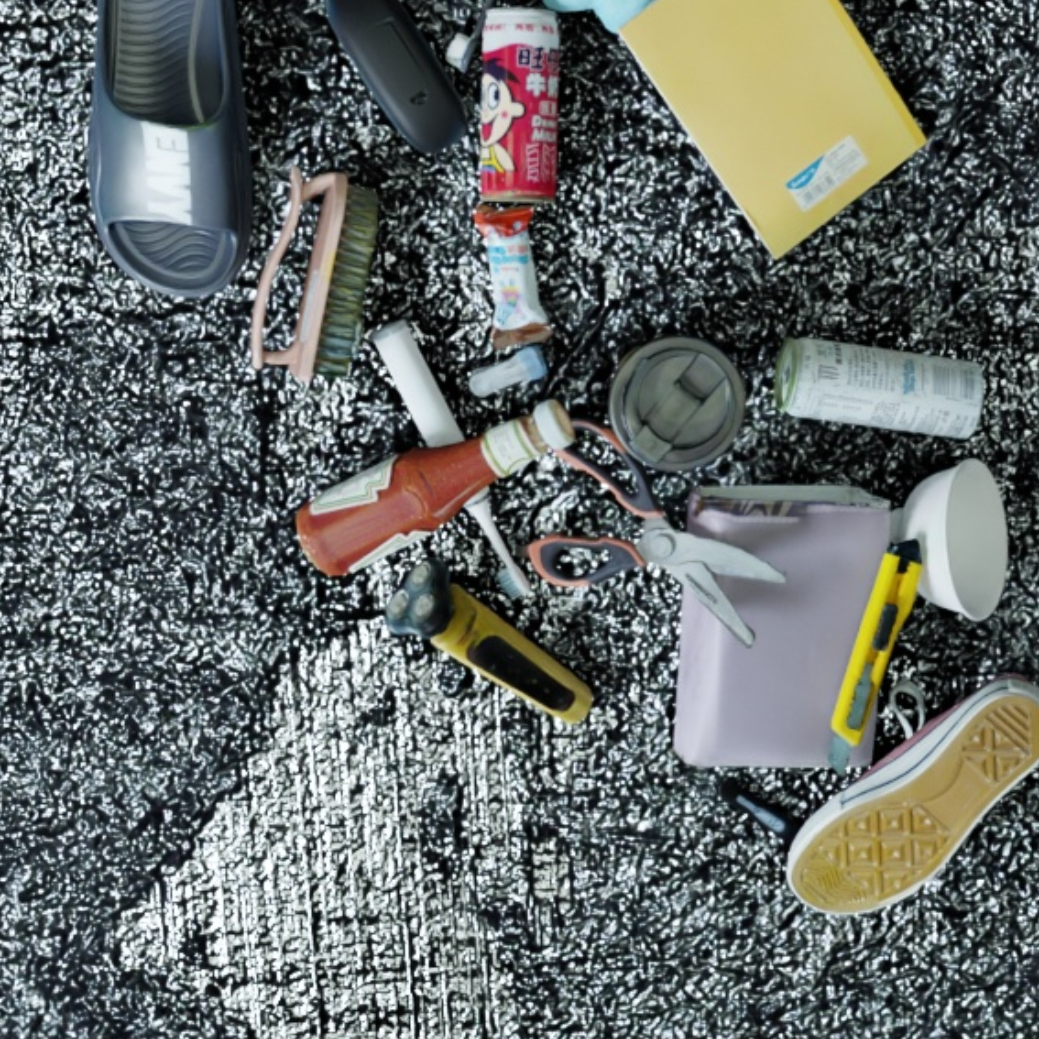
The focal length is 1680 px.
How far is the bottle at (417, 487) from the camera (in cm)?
118.0
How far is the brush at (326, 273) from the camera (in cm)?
117.2
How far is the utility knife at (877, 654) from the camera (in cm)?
118.8
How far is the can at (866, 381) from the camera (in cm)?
123.6
